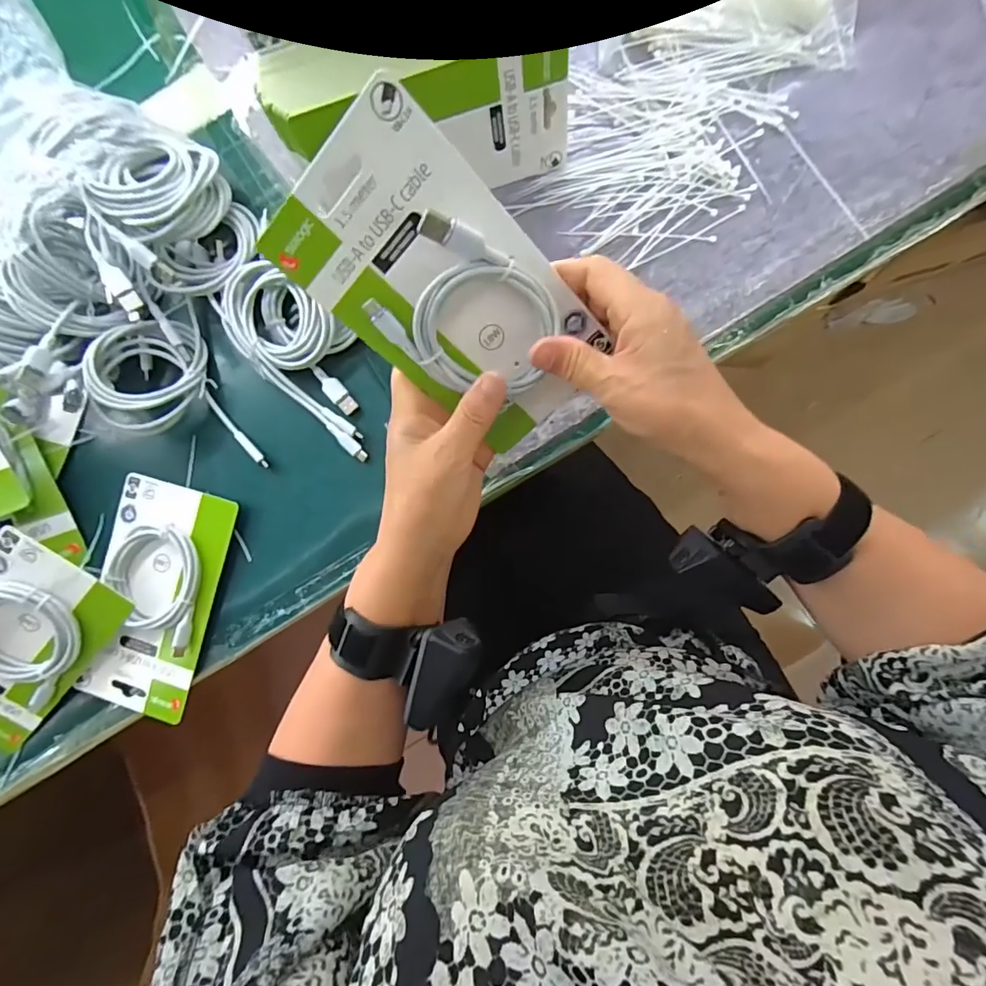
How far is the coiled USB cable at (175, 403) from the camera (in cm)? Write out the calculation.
Opposite edges: (85, 351), (267, 467)
Real size ~ 16.3 cm
Size in pixels = sqrt((267 - 85)**2 + (467 - 351)**2) = 216 px
Focal length ~ 490 px
Depth = focal length * real size / size in pixels = 490 * 16.3 / 216 = 37.0 cm
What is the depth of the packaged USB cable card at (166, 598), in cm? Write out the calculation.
Opposite edges: (185, 486), (124, 708)
Real size ~ 18.2 cm
Size in pixels = sqrt((185 - 124)**2 + (708 - 486)**2) = 230 px
Depth = focal length * real size / size in pixels = 490 * 18.2 / 230 = 38.8 cm
